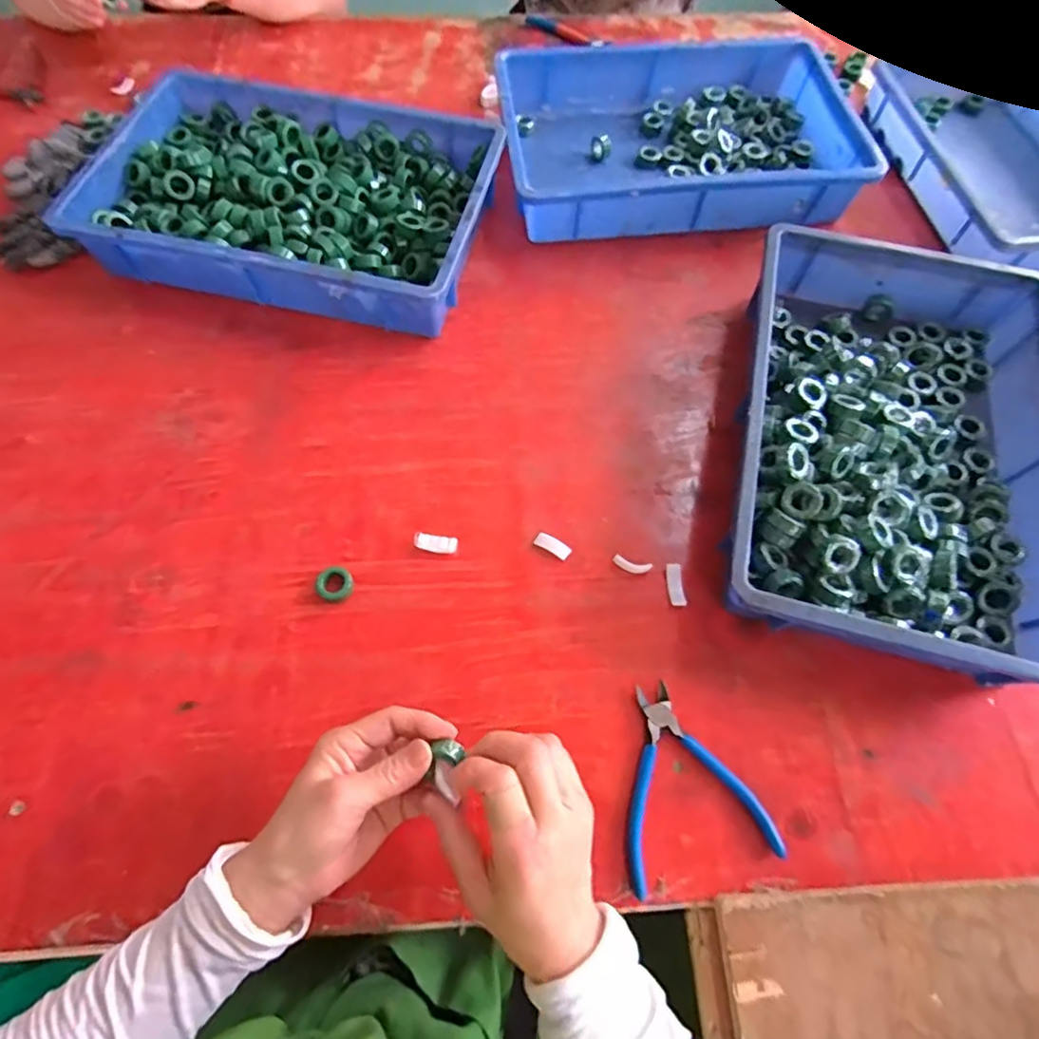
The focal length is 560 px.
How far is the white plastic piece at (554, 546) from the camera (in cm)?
52.8
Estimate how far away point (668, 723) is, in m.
0.44
